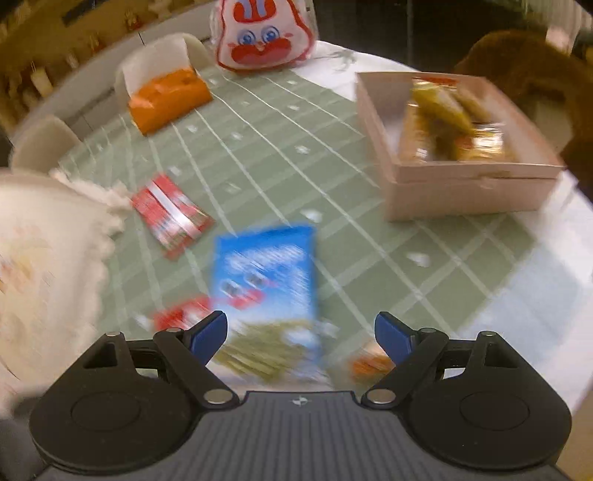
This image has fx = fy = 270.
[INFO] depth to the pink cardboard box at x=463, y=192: 21.4 cm
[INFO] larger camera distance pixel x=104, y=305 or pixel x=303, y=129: Pixel x=303, y=129
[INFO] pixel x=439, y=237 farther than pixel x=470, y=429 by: 19.4 cm
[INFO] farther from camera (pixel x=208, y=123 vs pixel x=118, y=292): Pixel x=208, y=123
